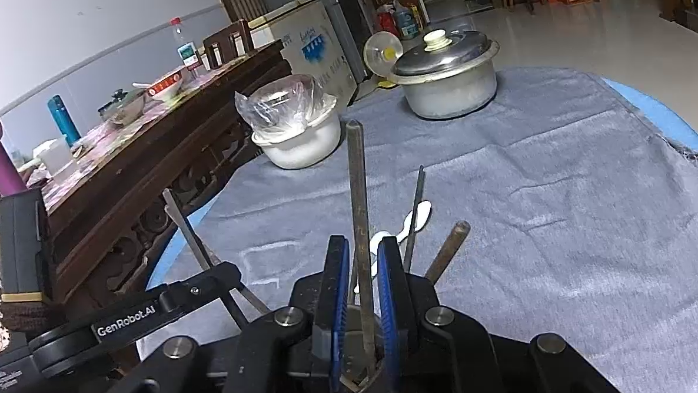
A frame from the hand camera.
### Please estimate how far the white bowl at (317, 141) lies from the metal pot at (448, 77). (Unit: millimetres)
260 millimetres

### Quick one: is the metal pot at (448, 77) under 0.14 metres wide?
No

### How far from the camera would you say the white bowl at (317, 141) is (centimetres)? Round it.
66 centimetres

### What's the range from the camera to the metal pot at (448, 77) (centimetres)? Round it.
58 centimetres

